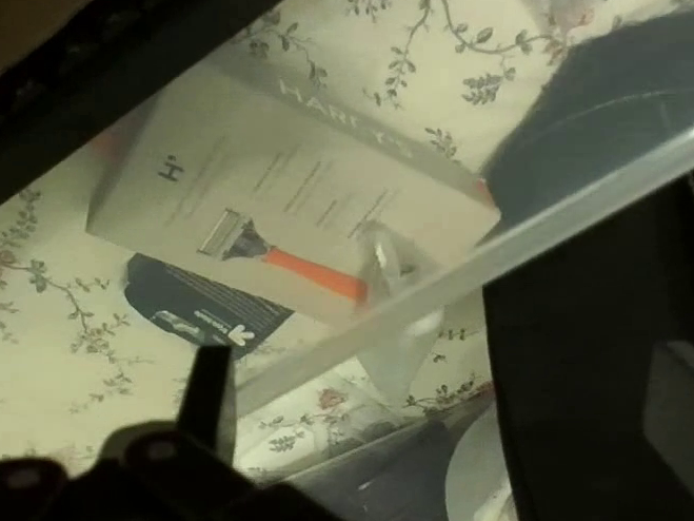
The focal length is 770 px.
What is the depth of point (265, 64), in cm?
40.1
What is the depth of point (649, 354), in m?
0.359
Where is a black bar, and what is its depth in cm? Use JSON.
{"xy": [97, 91], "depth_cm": 26.9}
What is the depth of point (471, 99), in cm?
42.5
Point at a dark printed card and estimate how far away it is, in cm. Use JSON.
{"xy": [202, 303], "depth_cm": 47.4}
